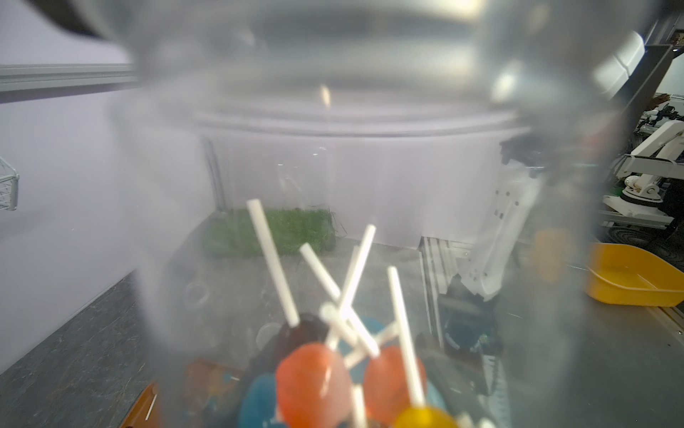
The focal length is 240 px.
> Which is further into the scene, the point at <584, 332> or the point at <604, 252>?
the point at <604, 252>
> Find the real distance, not the image one, between the point at <604, 252> and the point at <134, 249>. Use centimetres.
roughly 123.9 cm
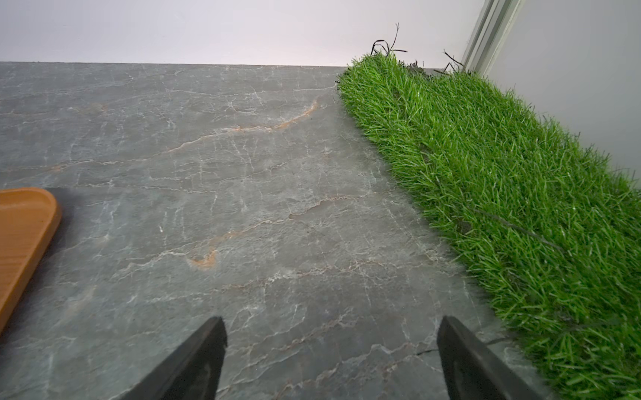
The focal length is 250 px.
> Which is further into the scene, the point at <221, 198> or the point at <236, 13>?
the point at <236, 13>
> Find the real distance, not the image one, between the point at <236, 13> and the point at <247, 357>. Use centimetres.
roughly 38.2 cm
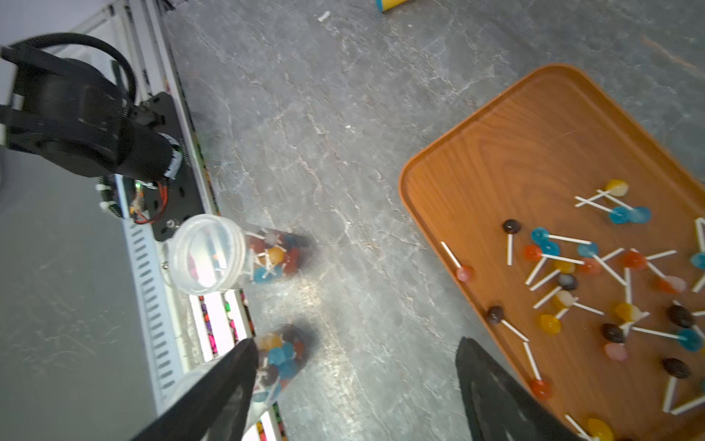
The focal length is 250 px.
> Which is further into the scene, the point at <167, 234> or the point at <543, 105>?
the point at <167, 234>
> Find the real distance, not the image one, between the point at <167, 234> and the point at <543, 105>. Use centimetres.
roughly 46.4 cm
